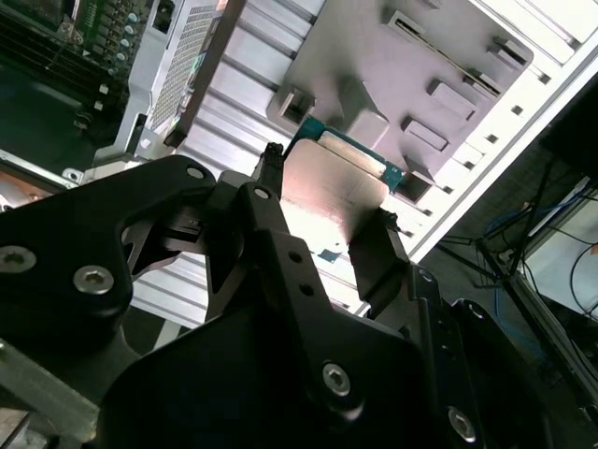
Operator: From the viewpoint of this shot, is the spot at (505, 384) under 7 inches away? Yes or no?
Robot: yes
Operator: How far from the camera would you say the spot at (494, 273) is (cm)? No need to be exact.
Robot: 122 centimetres
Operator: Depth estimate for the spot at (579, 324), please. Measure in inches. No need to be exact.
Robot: 66 inches
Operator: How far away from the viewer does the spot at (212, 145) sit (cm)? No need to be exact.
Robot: 45 centimetres
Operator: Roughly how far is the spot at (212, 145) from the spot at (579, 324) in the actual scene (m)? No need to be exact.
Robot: 1.94 metres
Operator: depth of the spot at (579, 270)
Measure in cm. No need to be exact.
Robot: 142 centimetres
